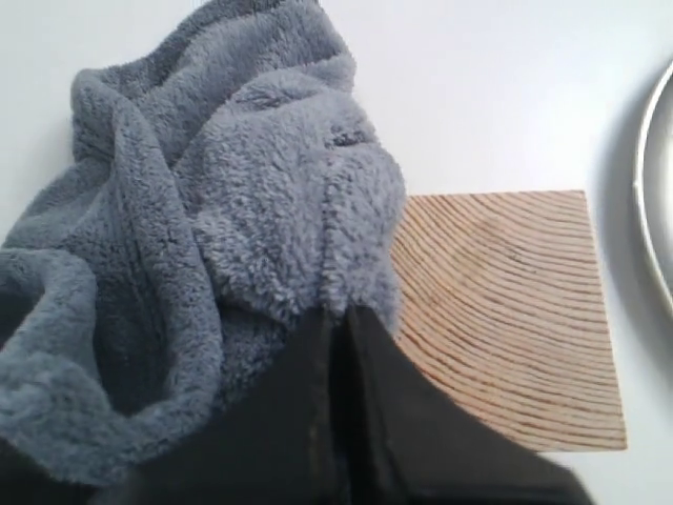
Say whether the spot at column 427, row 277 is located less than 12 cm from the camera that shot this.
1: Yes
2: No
2

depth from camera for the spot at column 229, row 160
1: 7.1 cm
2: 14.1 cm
2

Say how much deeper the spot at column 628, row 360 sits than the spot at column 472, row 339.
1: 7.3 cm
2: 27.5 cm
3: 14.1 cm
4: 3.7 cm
1

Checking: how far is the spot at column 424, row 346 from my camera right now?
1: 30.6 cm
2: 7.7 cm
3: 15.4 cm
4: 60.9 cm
3

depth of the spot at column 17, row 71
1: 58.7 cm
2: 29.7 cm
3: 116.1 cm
2

